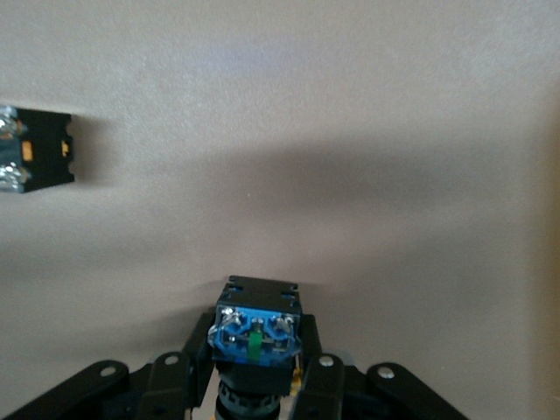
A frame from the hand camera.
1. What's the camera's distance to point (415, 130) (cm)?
14.8 cm
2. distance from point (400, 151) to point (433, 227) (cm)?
3.9 cm
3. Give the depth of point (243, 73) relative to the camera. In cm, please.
14.3 cm
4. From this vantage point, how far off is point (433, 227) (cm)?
15.7 cm
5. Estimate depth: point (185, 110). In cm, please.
14.6 cm
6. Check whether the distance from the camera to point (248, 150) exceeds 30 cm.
No
